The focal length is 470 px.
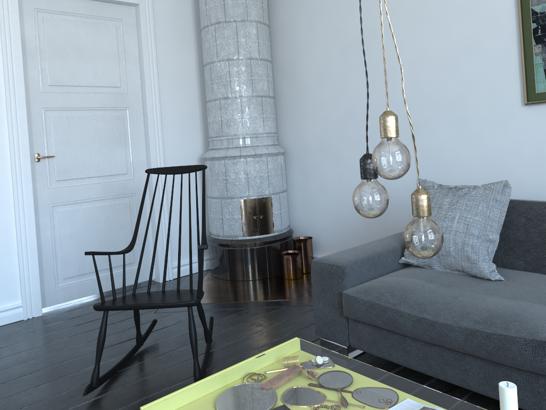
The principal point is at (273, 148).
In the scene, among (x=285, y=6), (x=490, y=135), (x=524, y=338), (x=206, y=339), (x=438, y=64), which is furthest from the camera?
(x=285, y=6)

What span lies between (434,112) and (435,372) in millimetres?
1715

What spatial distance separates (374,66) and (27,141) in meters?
2.56

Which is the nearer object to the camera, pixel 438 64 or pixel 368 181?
pixel 368 181

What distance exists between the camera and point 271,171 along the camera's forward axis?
3.93 metres

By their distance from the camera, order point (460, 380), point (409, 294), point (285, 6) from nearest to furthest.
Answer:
1. point (460, 380)
2. point (409, 294)
3. point (285, 6)

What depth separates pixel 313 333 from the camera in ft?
8.83

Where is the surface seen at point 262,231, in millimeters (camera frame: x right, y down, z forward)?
(-86, 685, 3878)

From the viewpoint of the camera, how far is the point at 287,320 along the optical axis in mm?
2932

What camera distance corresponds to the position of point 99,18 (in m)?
3.80

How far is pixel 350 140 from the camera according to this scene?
145 inches

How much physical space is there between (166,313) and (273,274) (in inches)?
39.5

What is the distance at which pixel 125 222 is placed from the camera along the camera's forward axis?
152 inches

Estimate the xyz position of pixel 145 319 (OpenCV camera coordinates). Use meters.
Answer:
(-0.84, 1.13, 3.11)

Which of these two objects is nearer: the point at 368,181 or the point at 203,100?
the point at 368,181

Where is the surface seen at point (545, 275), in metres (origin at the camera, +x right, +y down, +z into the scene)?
(1.30, 0.60, 2.25)

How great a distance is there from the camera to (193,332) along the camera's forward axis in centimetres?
219

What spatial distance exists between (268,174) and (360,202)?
2973mm

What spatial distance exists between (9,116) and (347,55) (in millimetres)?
2498

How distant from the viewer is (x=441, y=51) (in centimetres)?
307

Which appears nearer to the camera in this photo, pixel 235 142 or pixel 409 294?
pixel 409 294

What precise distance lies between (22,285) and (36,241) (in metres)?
0.31

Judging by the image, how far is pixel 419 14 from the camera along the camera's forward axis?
10.4ft
